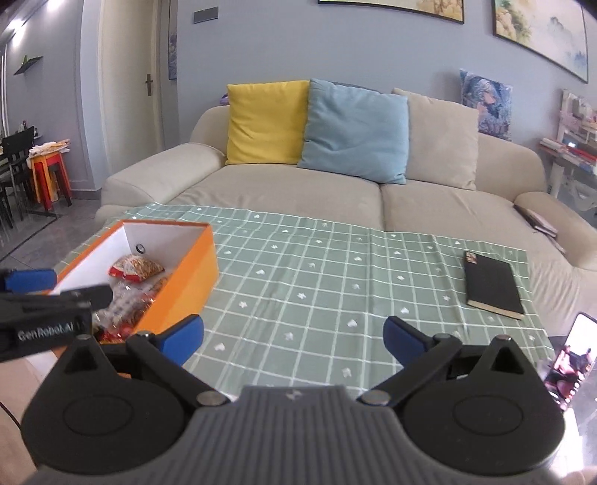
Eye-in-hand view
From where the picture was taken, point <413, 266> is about 58.9 centimetres away.
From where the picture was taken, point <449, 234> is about 71.4 centimetres away.
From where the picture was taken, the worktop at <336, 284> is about 53.7 centimetres away.
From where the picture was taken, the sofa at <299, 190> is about 92.2 centimetres away.
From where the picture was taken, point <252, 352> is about 39.5 centimetres away.
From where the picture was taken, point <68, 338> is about 10.8 centimetres away.
